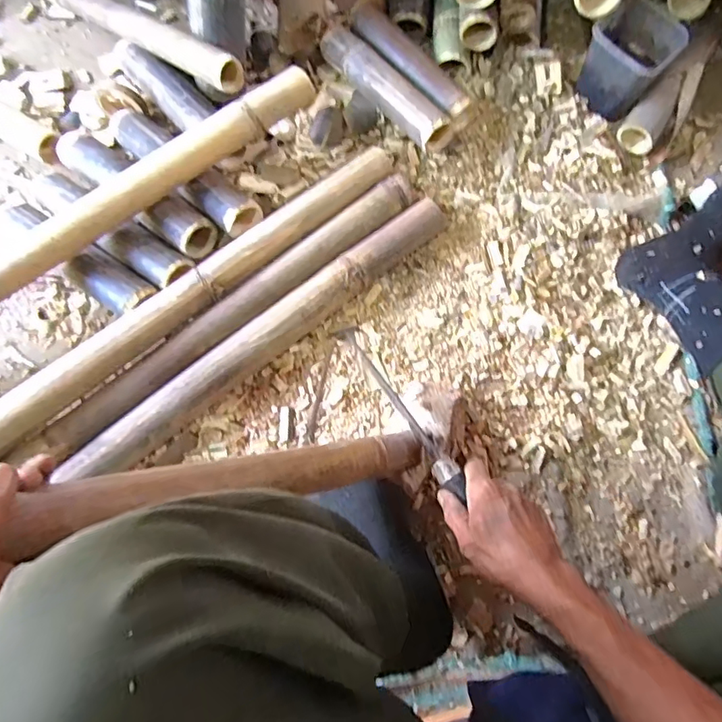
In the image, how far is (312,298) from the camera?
2.142 ft

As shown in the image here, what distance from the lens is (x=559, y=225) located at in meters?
0.705

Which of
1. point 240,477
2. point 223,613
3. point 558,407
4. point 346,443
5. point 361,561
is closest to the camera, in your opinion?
point 223,613

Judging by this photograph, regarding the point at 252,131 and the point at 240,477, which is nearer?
the point at 240,477

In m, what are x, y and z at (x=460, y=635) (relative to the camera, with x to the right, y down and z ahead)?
(0.116, 0.304, 0.587)

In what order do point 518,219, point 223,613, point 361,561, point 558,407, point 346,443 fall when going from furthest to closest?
point 518,219 > point 558,407 > point 346,443 > point 361,561 > point 223,613

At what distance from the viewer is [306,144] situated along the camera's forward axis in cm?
76.1

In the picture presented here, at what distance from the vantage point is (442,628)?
53.9 centimetres

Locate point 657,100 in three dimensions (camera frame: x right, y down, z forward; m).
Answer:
(0.455, -0.400, 0.709)

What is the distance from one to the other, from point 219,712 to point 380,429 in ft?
1.550

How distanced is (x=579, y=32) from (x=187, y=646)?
3.222 ft

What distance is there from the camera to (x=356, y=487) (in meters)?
0.561

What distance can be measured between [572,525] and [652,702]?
0.267 m

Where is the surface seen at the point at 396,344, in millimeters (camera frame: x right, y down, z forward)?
(52, -27, 692)

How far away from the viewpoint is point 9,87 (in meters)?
0.819

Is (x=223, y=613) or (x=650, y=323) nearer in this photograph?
(x=223, y=613)

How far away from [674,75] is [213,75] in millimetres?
685

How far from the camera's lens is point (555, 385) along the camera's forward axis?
0.647 meters

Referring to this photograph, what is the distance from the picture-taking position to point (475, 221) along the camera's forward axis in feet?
2.352

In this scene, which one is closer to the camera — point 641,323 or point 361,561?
point 361,561

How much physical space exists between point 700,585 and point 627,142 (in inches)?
24.16

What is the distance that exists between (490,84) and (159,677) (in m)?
0.854

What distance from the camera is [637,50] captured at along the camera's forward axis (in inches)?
27.83
